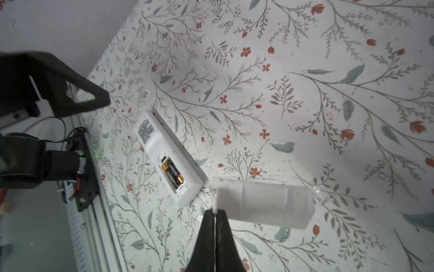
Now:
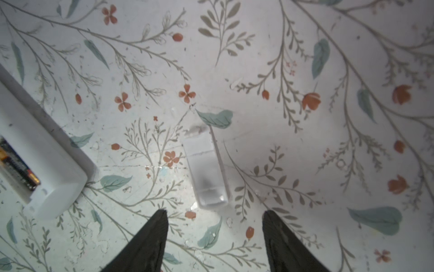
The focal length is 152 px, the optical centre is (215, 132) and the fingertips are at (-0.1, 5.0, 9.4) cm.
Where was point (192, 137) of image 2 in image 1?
[268, 159]
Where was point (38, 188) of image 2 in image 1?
[182, 184]
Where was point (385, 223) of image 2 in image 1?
out of view
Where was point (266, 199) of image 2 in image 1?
[325, 202]
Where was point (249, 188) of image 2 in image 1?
[311, 193]
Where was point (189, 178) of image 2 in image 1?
[266, 185]
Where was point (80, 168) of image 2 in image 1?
[199, 178]
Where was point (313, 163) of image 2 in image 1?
[359, 175]
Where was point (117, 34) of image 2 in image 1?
[226, 107]
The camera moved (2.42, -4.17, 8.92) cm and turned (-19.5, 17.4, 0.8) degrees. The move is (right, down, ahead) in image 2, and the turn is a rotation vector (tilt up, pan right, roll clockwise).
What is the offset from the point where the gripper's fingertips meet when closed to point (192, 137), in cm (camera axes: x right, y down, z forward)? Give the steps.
Same point in image 1: (268, 159)
Lens distortion: small, but non-square pixels can throw off triangulation
Depth ≈ 11.8 cm
Right of the camera = (x − centre x) × depth ÷ focal length = (192 − 215) × 11.8 ÷ 152 = -1.8 cm
Down from the camera = (y − centre y) × depth ÷ focal length = (137 − 132) × 11.8 ÷ 152 = 0.4 cm
Offset = (right, down, depth) − fingertips = (-1.8, 0.4, 11.8) − (-0.1, 5.0, 9.4) = (-1.7, -4.6, 2.4) cm
Between the fingers? no
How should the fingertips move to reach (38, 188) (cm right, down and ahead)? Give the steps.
Same point in image 1: (182, 184)
Lens distortion: small
Corrected for the turn = (182, 184) rotated by (19.5, -17.4, -0.8) degrees = (132, 134)
Parallax in x = 132 − 38 = 94 px
Pixels from centre = 132 − 215 = -83 px
Depth = (focal length × move right − pixels from centre × move ahead) ÷ parallax = (152 × 2.42 − (-83) × 8.92) ÷ 94 = (367.84 − (-740.36)) ÷ 94 = 1108.2 ÷ 94 = 11.8 cm
Right of the camera ≈ -13.8 cm
Down from the camera ≈ 4.1 cm
Offset = (right, down, depth) − fingertips = (-13.8, 4.1, 11.8) − (-0.1, 5.0, 9.4) = (-13.7, -0.9, 2.4) cm
Between the fingers? no
